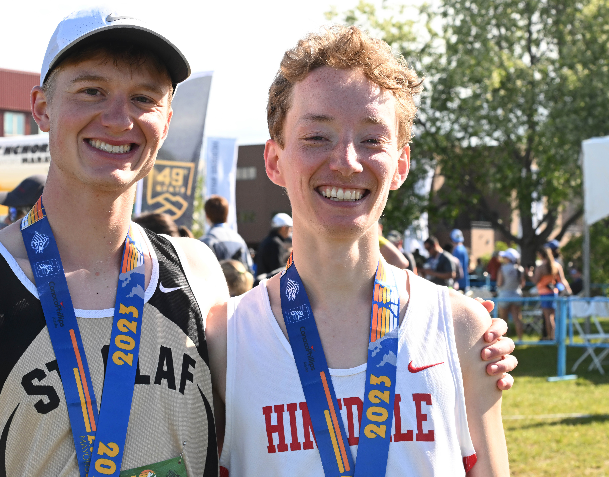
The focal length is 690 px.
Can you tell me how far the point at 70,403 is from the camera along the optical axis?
1.63 meters

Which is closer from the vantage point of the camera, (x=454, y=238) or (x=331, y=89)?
(x=331, y=89)

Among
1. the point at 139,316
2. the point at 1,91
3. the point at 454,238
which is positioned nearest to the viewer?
the point at 139,316

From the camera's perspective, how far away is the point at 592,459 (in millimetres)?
6106

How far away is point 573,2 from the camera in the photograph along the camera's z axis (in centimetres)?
1822

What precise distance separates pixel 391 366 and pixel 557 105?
1758cm

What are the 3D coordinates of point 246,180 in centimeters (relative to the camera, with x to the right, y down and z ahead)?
(-411, -413, 4873)

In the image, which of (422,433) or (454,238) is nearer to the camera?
(422,433)

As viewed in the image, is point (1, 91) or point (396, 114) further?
point (1, 91)

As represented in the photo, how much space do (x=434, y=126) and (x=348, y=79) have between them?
1831 cm

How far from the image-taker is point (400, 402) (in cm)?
179

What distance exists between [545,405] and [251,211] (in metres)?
40.5

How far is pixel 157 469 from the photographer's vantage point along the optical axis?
5.53 ft

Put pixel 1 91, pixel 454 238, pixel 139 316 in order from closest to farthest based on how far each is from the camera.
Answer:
pixel 139 316 → pixel 454 238 → pixel 1 91

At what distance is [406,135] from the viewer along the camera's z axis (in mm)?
2034

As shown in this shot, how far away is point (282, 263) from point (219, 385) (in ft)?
15.6

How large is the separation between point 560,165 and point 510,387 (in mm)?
17128

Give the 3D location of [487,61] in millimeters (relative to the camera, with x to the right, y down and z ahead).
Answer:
(4884, -4726, 18383)

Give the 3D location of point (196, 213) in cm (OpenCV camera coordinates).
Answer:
(-733, -170, 4636)

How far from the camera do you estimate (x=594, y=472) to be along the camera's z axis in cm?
577

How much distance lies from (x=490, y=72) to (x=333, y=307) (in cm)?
1755

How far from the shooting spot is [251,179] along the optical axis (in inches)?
1905

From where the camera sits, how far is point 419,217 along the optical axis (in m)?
20.4
